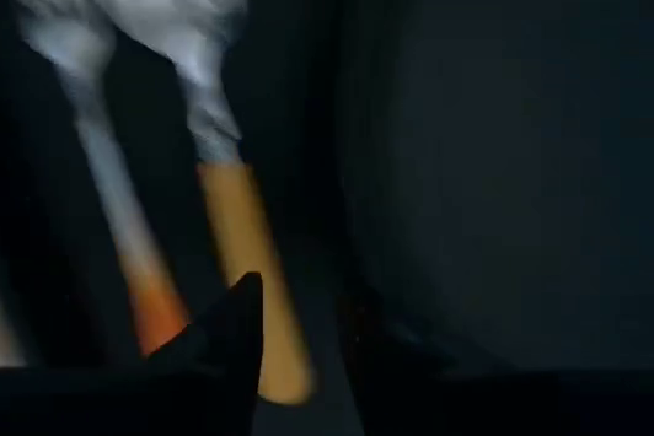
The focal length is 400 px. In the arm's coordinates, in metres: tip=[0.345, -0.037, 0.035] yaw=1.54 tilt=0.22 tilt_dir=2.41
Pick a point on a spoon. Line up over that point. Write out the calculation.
Spoon: at (235, 227)
Spot straight below the gripper: (279, 256)
Gap right in the picture: about -0.016 m
Gap up in the picture: about 0.012 m
Picture right, in the arm's axes = (cos(yaw), sin(yaw)) = (cos(1.54), sin(1.54)) = (0.031, 1.000)
Picture up, in the arm's axes = (-sin(yaw), cos(yaw)) = (-1.000, 0.031)
Move = gap right * picture right + gap up * picture up = -0.016 * (0.031, 1.000) + 0.012 * (-1.000, 0.031) = (-0.012, -0.016) m
New position = tip + move = (0.345, -0.037) + (-0.012, -0.016) = (0.333, -0.053) m
Length of the move = sqrt((-0.012)^2 + (-0.016)^2) = 0.02000 m
Lined up before moving (within 0.02 m)? 0.02000 >= 0.02, so no
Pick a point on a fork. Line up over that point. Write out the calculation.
Fork: at (149, 301)
Spot straight below the gripper: (279, 256)
Gap right in the picture: about -0.050 m
Gap up in the picture: about -0.017 m
Picture right, in the arm's axes = (cos(yaw), sin(yaw)) = (cos(1.54), sin(1.54)) = (0.031, 1.000)
Picture up, in the arm's axes = (-sin(yaw), cos(yaw)) = (-1.000, 0.031)
Move = gap right * picture right + gap up * picture up = -0.050 * (0.031, 1.000) + (-0.017) * (-1.000, 0.031) = (0.015, -0.051) m
New position = tip + move = (0.345, -0.037) + (0.015, -0.051) = (0.360, -0.088) m
Length of the move = sqrt(0.015^2 + (-0.051)^2) = 0.053 m
Lined up before moving (within 0.02 m)? 0.053 >= 0.02, so no
